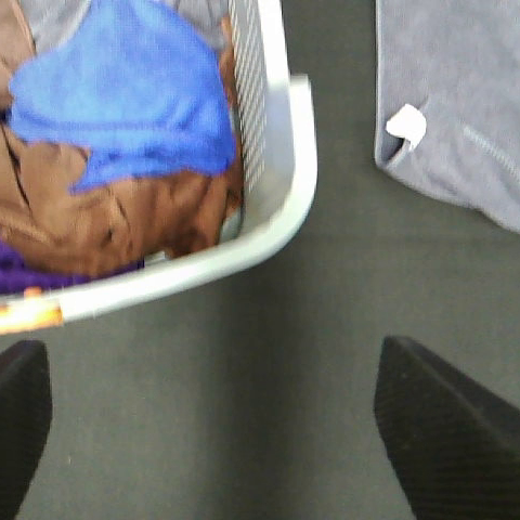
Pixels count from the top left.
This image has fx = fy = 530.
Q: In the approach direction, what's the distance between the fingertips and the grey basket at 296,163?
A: 13.0 cm
